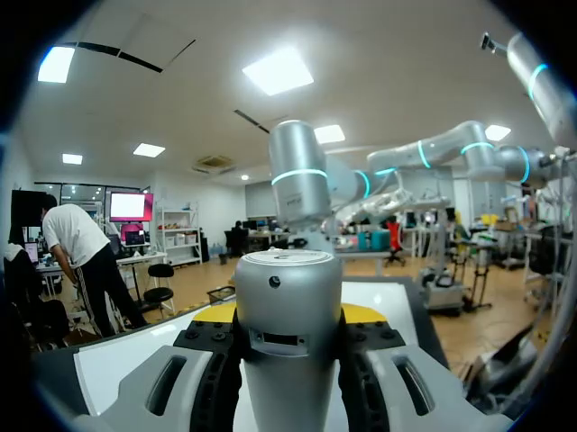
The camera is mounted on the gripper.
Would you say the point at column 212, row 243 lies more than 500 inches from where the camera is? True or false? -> false
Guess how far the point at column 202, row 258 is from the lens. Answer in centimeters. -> about 492.2 centimeters
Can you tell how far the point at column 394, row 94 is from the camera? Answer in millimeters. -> about 1829 millimeters
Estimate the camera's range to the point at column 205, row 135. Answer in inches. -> about 112.2 inches
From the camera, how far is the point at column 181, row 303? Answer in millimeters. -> about 2121 millimeters
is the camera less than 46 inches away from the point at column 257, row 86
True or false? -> false
